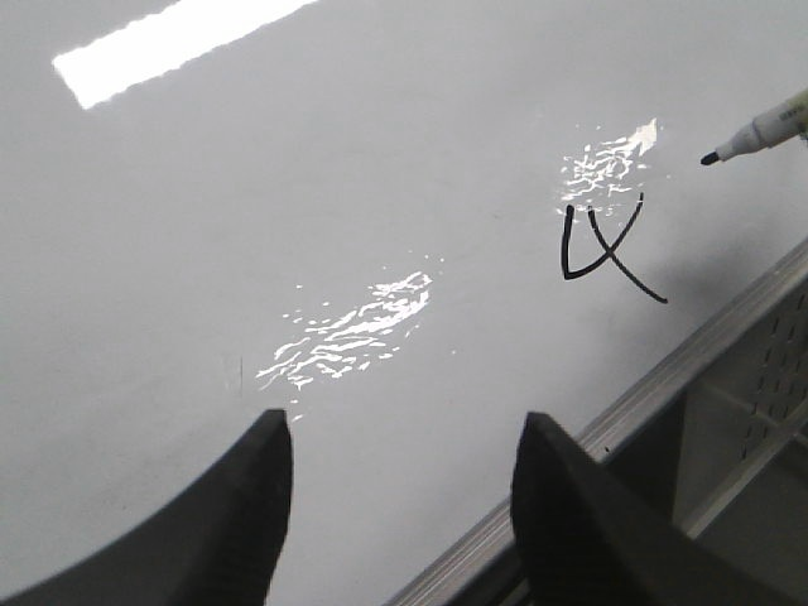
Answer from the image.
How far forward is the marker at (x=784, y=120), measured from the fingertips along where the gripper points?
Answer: ~16.5 centimetres
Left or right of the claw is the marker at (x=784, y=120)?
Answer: Right
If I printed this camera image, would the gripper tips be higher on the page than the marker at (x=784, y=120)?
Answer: No
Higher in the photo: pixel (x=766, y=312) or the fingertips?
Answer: Pixel (x=766, y=312)
